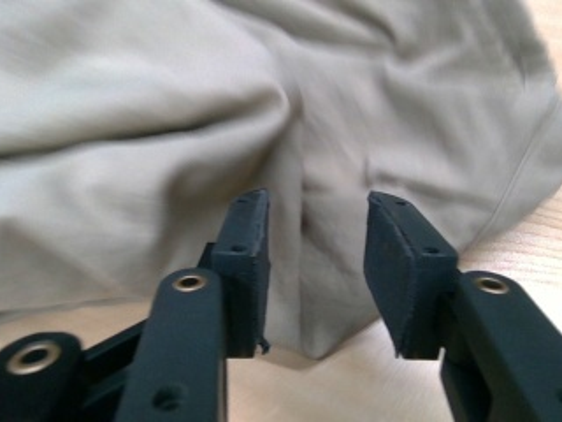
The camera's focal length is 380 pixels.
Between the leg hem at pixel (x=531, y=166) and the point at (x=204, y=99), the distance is 12.7 centimetres.
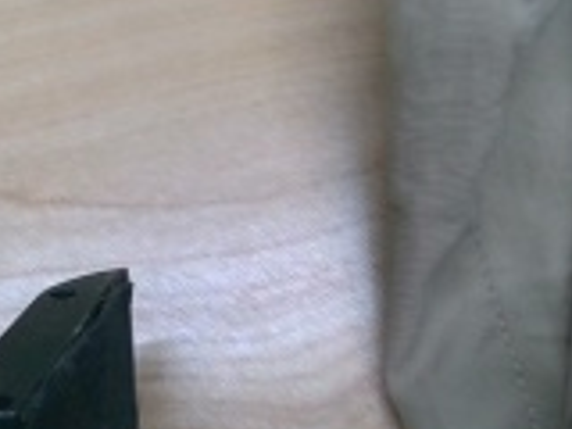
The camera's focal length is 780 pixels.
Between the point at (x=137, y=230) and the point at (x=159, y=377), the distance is 2.3 centimetres.
